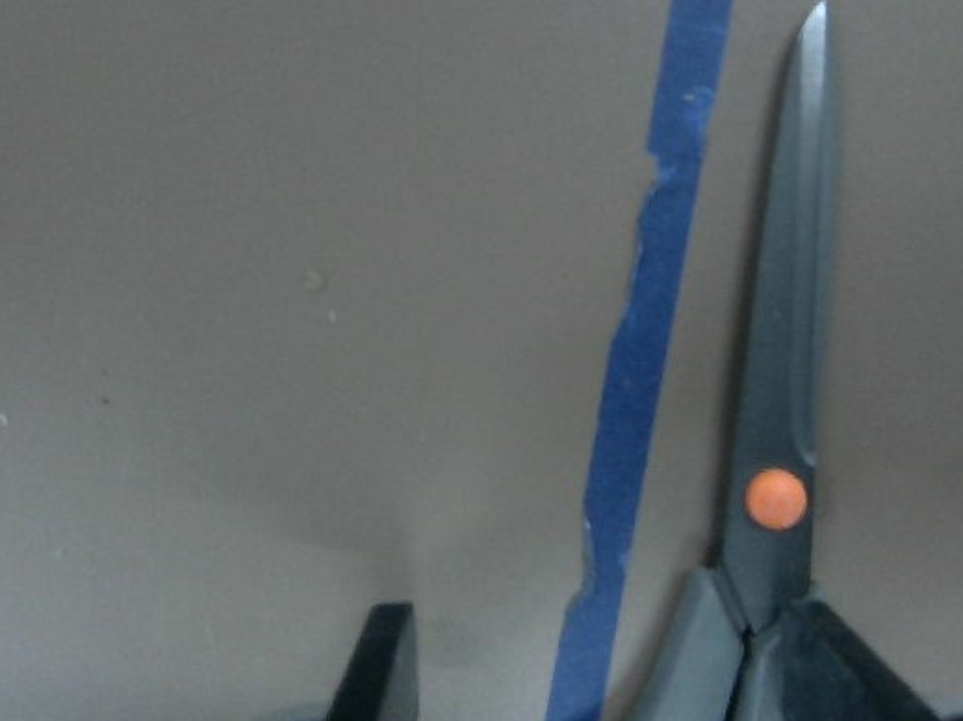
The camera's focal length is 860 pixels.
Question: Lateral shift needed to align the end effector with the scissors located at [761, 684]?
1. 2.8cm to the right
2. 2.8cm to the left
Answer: 1

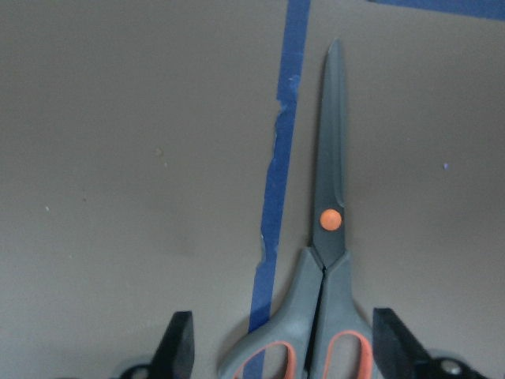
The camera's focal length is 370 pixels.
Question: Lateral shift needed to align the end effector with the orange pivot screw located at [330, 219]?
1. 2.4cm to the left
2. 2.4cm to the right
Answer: 2

